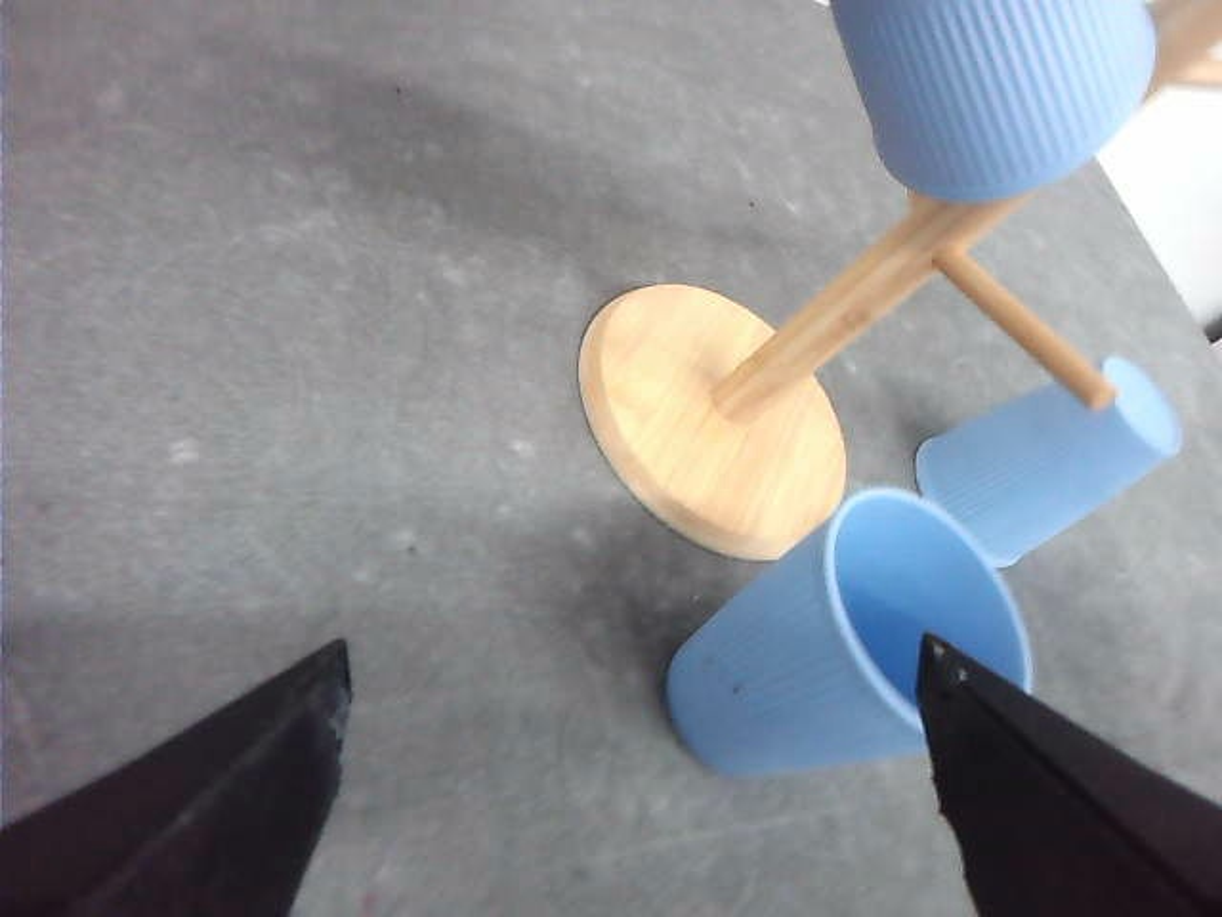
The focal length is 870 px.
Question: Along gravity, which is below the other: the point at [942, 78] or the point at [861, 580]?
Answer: The point at [861, 580].

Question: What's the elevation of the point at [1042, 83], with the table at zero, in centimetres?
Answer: 21.9 cm.

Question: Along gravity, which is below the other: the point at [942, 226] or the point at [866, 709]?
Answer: The point at [866, 709].

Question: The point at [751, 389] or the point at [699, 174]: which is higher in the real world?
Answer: The point at [751, 389].

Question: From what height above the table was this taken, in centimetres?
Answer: 27.9 cm.

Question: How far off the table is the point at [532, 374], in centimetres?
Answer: 0.0 cm.

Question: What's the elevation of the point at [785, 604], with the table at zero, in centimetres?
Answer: 8.8 cm.

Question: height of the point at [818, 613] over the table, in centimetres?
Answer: 10.3 cm.

